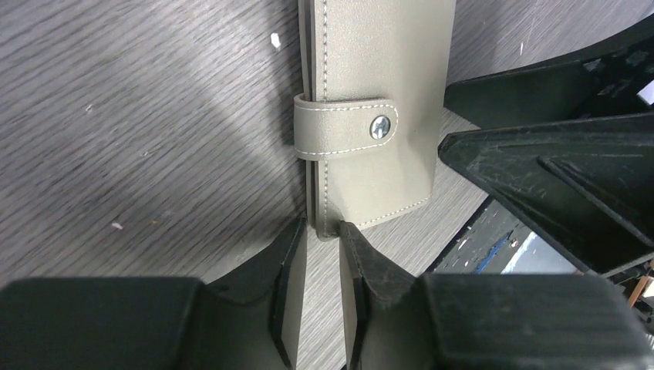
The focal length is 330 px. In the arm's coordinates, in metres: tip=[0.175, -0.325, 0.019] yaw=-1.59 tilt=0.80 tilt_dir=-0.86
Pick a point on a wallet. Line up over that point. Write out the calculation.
Wallet: pixel (375, 42)
Where the gripper would land: (319, 227)
Offset right in the picture ≈ 0.015 m
Offset up in the picture ≈ 0.076 m
Picture right, in the arm's axes = (cos(yaw), sin(yaw)) = (cos(-1.59), sin(-1.59)) = (-0.019, -1.000)
Picture up, in the arm's axes = (-sin(yaw), cos(yaw)) = (1.000, -0.019)
Move = offset right × picture right + offset up × picture up = 0.015 × (-0.019, -1.000) + 0.076 × (1.000, -0.019) = (0.076, -0.016) m
Goal = tip + move = (0.175, -0.325) + (0.076, -0.016) = (0.251, -0.341) m
Length of the move = √(0.076² + (-0.016)²) = 0.078 m
Lined up before the move (within 0.02 m)? 0.078 ≥ 0.02, so no
